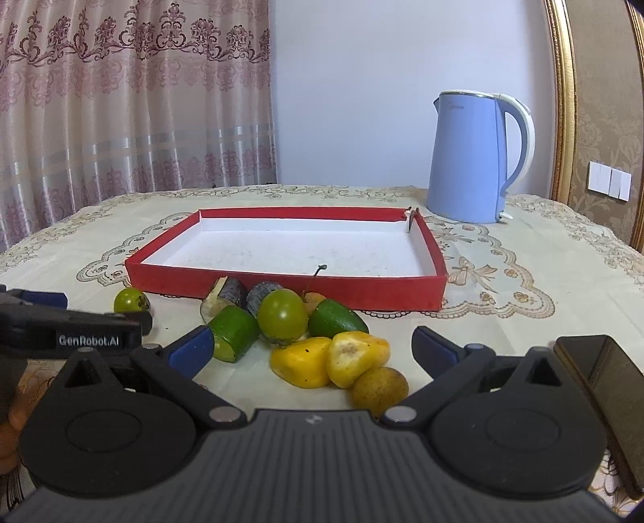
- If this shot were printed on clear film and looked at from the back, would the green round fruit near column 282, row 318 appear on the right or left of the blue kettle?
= right
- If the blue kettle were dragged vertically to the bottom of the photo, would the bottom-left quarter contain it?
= no
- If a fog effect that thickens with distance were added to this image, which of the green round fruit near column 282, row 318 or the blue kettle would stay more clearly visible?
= the green round fruit
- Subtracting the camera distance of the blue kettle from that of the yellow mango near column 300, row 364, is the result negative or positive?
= negative
